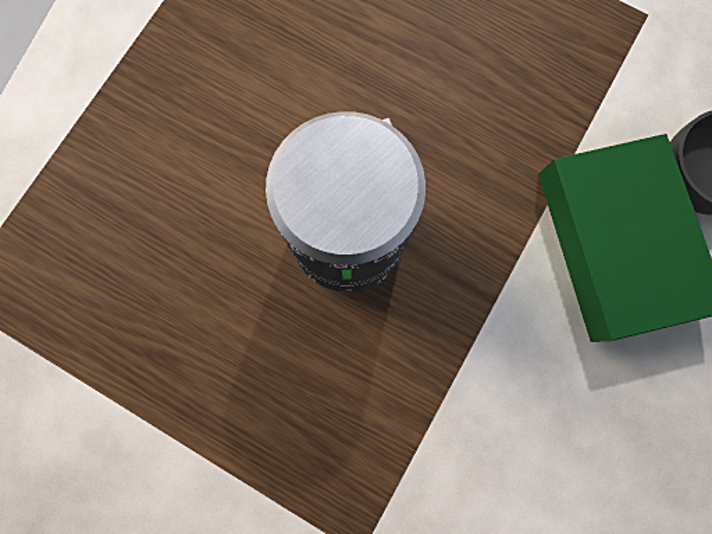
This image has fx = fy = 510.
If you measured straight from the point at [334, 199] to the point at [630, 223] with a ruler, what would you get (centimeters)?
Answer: 19.7
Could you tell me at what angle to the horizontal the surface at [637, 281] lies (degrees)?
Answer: 0
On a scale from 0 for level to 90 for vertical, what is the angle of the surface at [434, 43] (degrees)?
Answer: 0
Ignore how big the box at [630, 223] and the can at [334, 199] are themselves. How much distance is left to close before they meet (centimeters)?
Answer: 9.9
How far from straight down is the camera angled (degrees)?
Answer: 10
